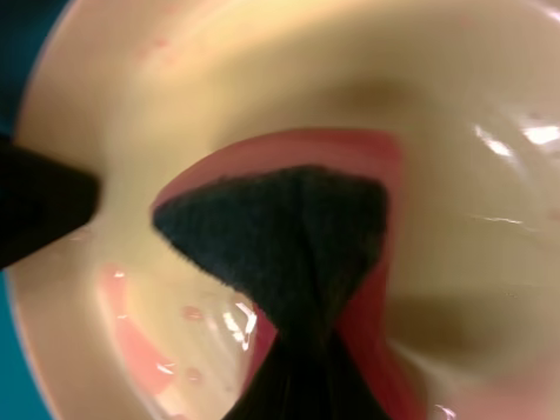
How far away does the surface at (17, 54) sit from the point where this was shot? 12.4 cm
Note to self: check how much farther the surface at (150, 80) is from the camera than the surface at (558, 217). 2.3 cm
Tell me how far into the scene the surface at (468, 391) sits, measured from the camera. 9.4 cm
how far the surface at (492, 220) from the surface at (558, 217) 1.4 cm
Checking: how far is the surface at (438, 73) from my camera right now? 8.5 cm
